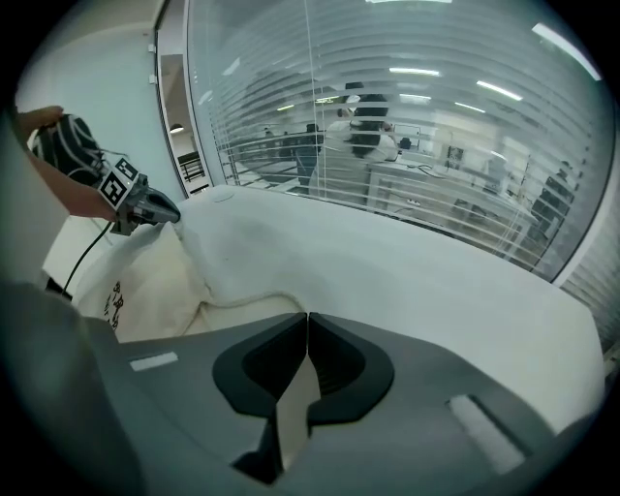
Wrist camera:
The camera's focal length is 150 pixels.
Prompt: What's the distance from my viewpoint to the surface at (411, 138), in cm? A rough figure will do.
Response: Depth: 16 centimeters.

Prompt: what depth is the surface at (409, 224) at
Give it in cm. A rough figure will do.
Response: Maybe 22 centimeters.

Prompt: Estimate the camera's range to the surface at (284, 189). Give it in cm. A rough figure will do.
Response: That's 35 centimeters.

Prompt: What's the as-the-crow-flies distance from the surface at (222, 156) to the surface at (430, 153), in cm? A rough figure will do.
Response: Looks like 60 centimeters.

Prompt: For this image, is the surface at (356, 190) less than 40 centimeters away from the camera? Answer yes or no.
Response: Yes

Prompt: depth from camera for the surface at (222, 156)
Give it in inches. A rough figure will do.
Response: Roughly 17 inches.

